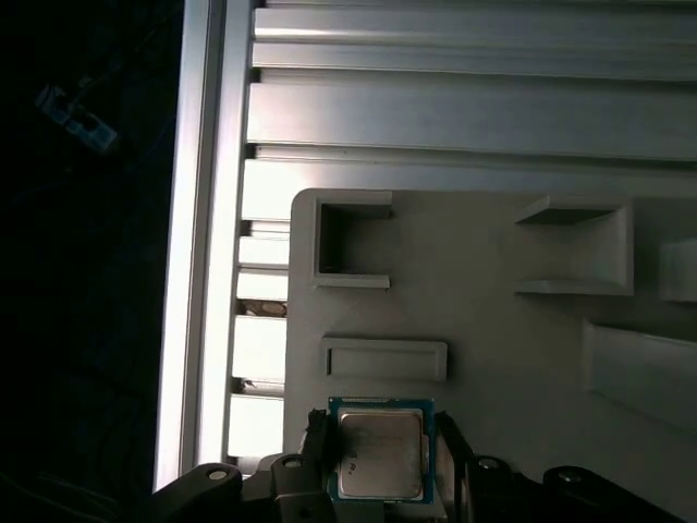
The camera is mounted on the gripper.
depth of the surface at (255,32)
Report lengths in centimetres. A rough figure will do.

Close to 22 cm.

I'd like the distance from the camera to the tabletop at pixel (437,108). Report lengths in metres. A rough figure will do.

Estimated at 0.22 m.

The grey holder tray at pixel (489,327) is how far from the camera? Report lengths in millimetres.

Approximately 204 mm.

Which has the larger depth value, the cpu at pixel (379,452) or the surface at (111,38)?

The farther one is the surface at (111,38).

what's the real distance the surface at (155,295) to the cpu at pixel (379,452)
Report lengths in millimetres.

It comes to 1046 mm.

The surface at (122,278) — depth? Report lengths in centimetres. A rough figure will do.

It's about 108 cm away.

